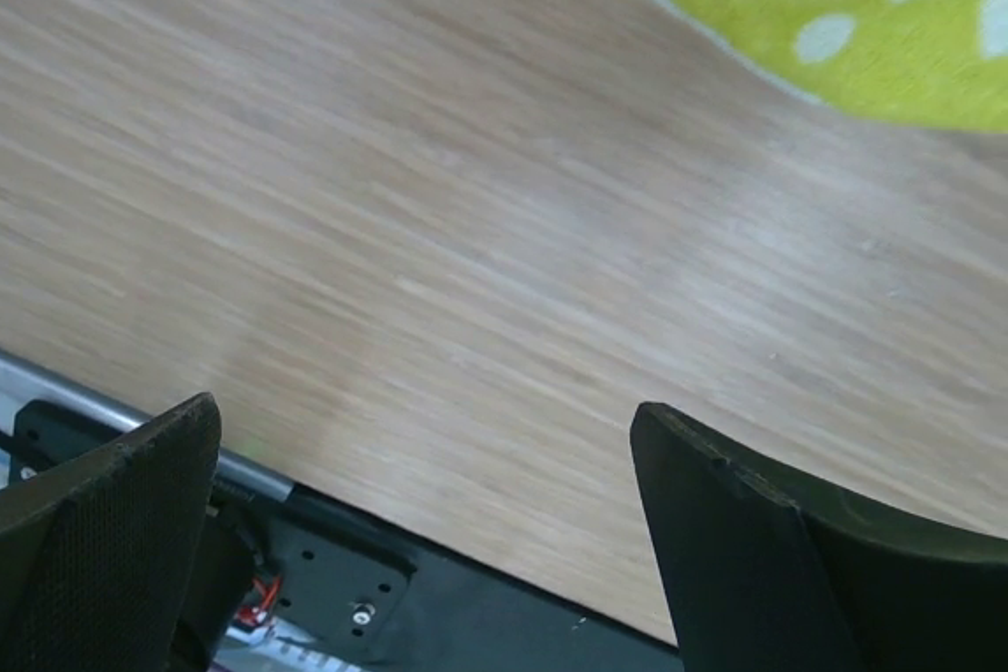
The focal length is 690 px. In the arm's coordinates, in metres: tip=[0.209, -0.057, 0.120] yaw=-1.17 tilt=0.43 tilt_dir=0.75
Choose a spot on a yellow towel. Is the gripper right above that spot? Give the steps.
Yellow towel: at (873, 9)
Spot straight below the gripper: (481, 243)
Offset right in the picture ≈ 0.102 m
Offset up in the picture ≈ 0.079 m
Picture right, in the arm's axes = (cos(yaw), sin(yaw)) = (cos(-1.17), sin(-1.17)) = (0.390, -0.921)
Picture up, in the arm's axes = (-sin(yaw), cos(yaw)) = (0.921, 0.390)
Move = offset right × picture right + offset up × picture up = 0.102 × (0.390, -0.921) + 0.079 × (0.921, 0.390) = (0.113, -0.063) m
Goal = tip + move = (0.209, -0.057) + (0.113, -0.063) = (0.322, -0.120) m
Distance to move = √(0.113² + (-0.063)²) = 0.129 m
Lined up (within 0.02 m)? 0.129 ≥ 0.02, so no
